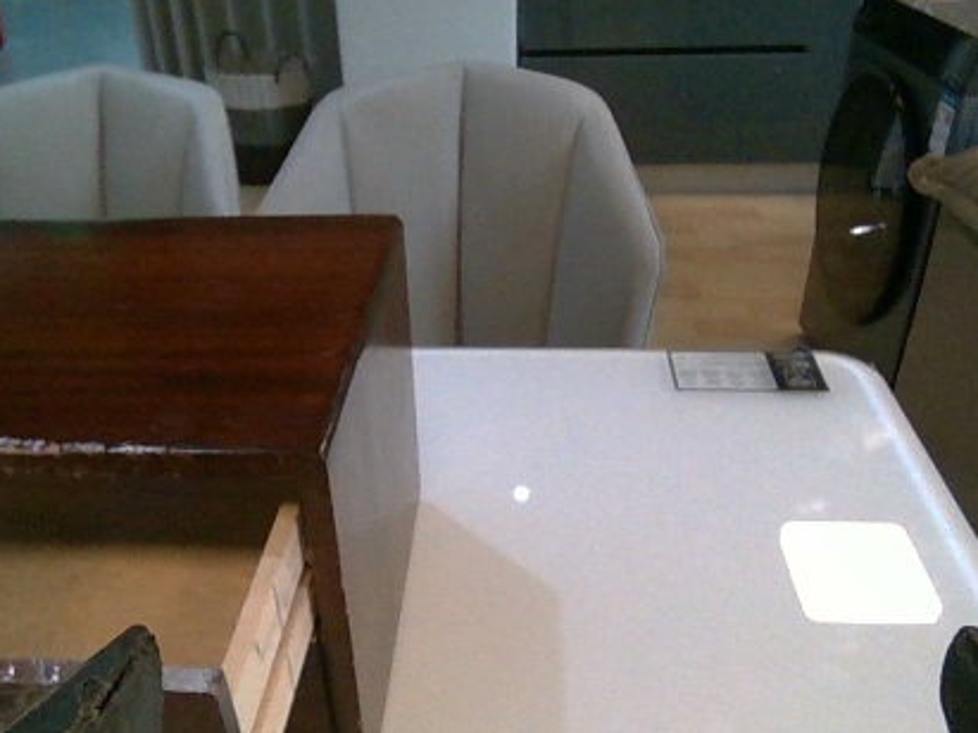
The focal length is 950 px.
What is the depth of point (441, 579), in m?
0.635
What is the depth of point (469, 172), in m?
1.203
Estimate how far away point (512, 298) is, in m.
1.240
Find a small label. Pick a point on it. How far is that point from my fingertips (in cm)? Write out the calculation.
Where the fingertips would meet: pixel (543, 659), depth ≈ 10.0 cm
Small label: pixel (793, 370), depth ≈ 85.7 cm
Forward = object depth − fingertip depth = 85.7 − 10.0 = 75.7 cm
Right of the fingertips ≈ 28.6 cm
Down from the fingertips ≈ -9.2 cm
Total distance = √(forward² + right² + down²) = √(75.7² + 28.6² + (-9.2)²) = 81.4 cm
